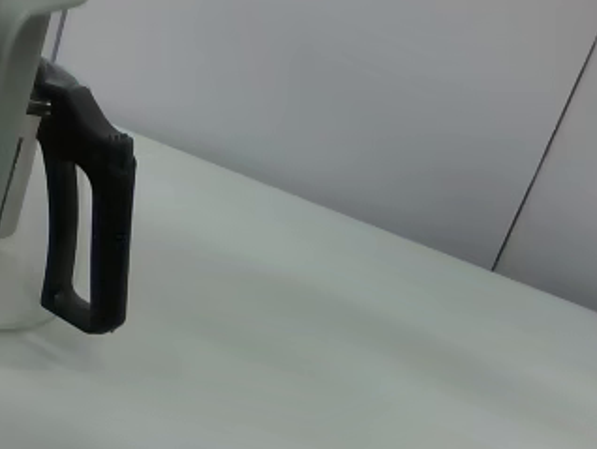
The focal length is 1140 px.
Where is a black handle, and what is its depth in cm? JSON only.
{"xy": [76, 138], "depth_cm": 49.4}
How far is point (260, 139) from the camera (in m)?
0.898
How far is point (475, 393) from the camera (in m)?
0.653
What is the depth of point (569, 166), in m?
0.844
